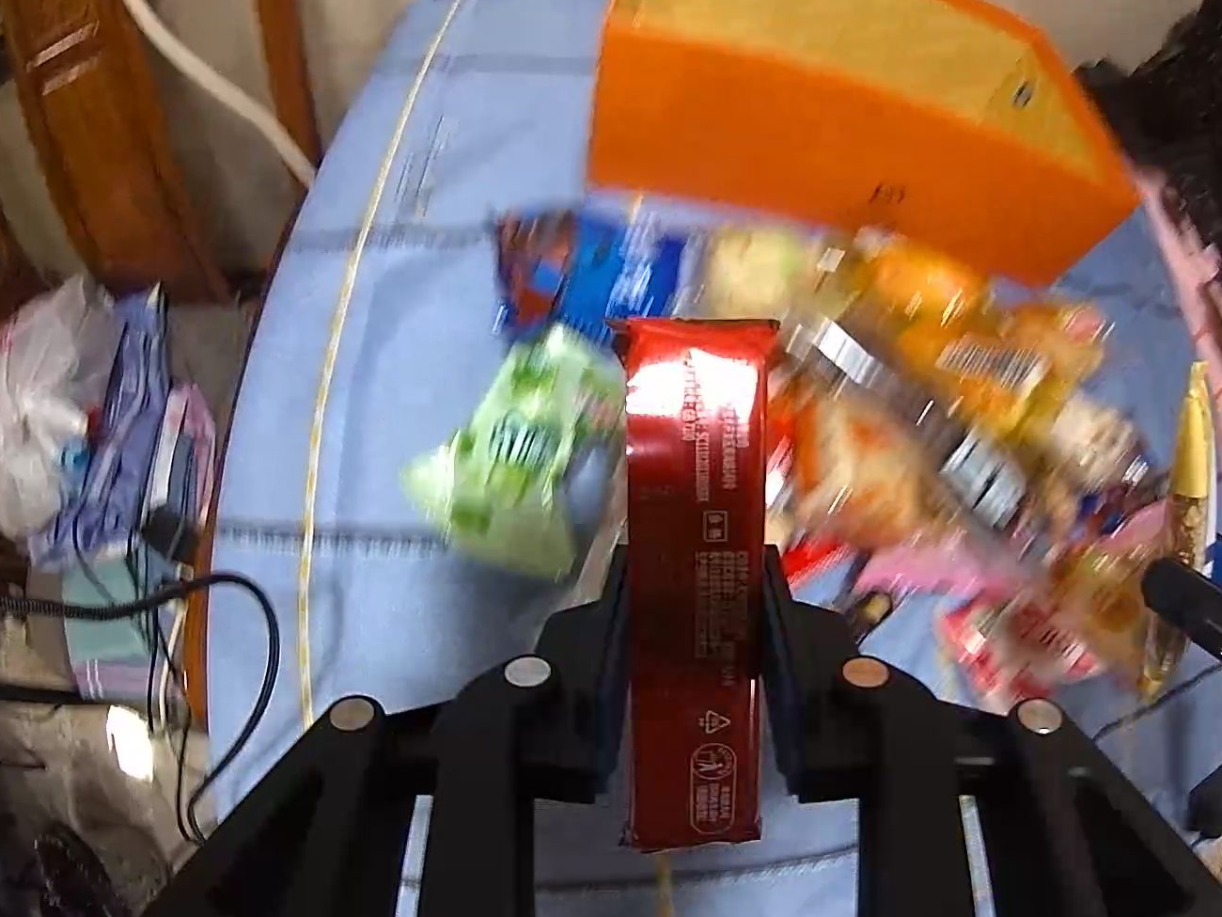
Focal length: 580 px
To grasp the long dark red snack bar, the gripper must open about 24 mm.
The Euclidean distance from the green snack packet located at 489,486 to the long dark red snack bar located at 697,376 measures 161 mm.
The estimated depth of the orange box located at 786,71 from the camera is 233 mm.
